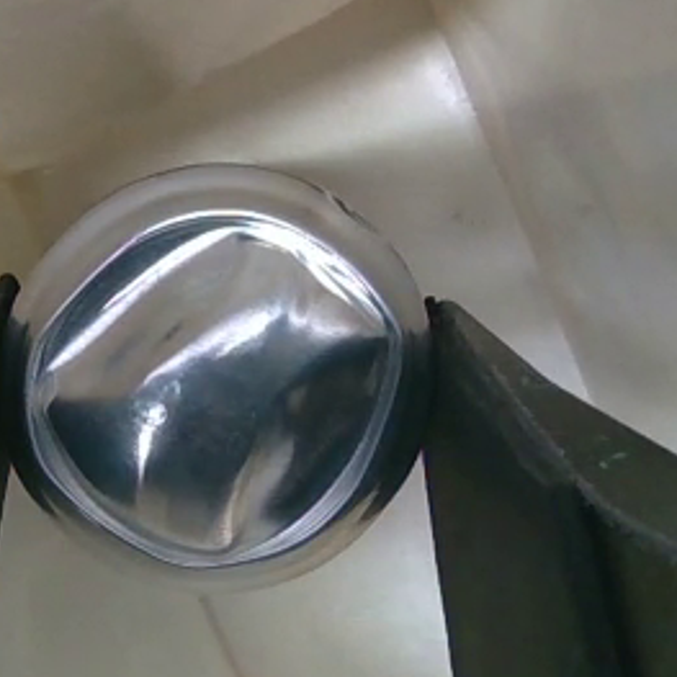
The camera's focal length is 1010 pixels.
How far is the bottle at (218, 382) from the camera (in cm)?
12.4
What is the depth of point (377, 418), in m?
0.123
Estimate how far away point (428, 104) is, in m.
0.268
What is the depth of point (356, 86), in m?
0.269
